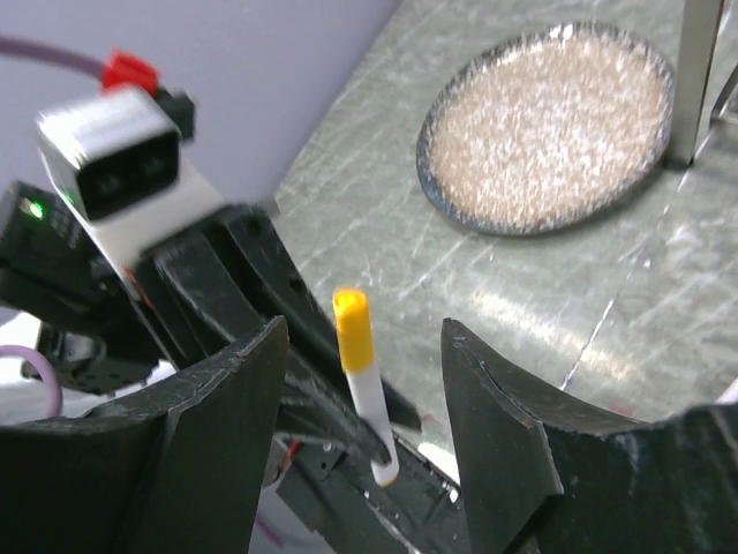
Q: What gripper opening do I need for the yellow cap @ (349,300)?
A: roughly 1.2 cm
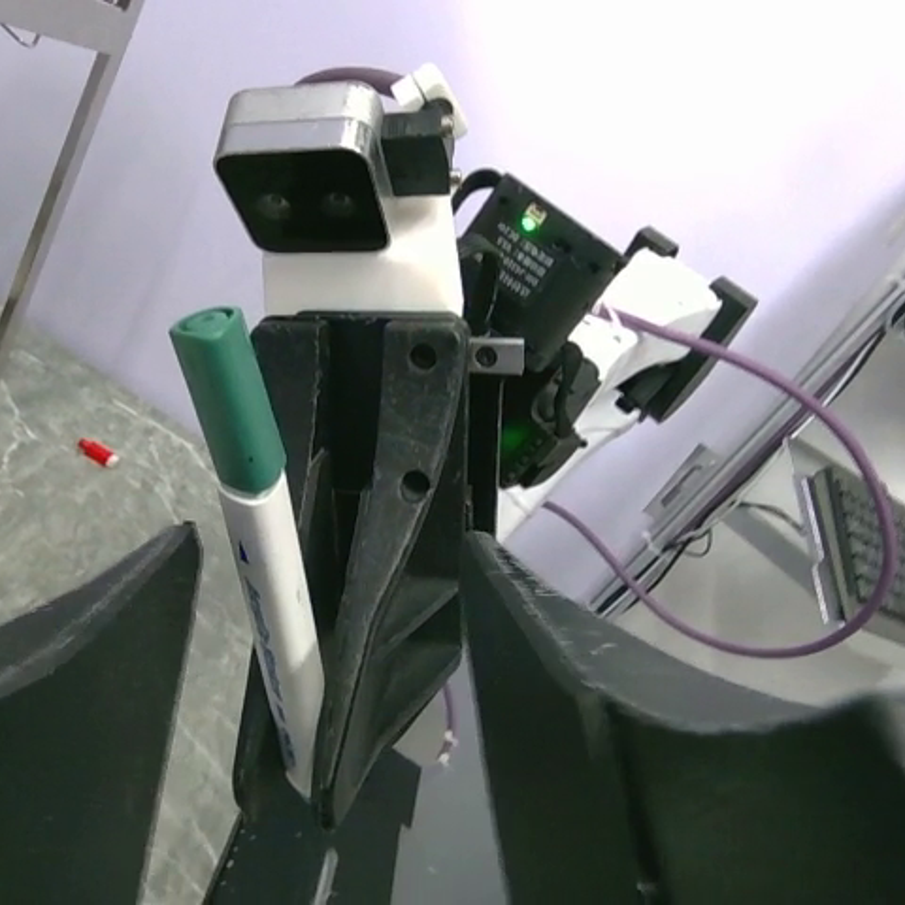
Q: What gripper opening do I need for the green cap?
A: roughly 1.2 cm
